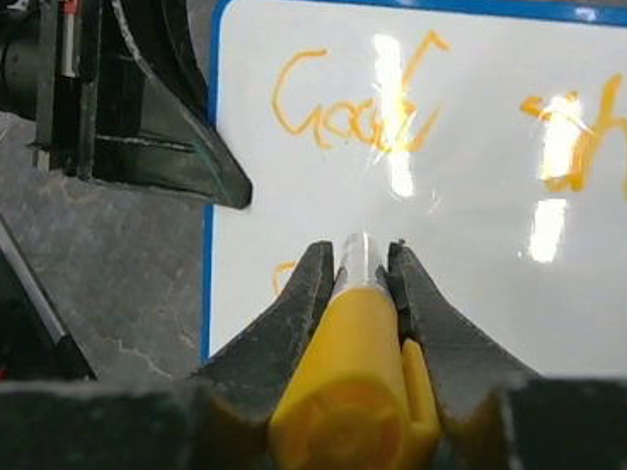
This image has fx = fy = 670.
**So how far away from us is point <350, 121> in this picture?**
10.3 inches

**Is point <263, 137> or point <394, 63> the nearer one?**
point <394, 63>

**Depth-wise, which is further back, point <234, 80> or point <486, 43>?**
point <234, 80>

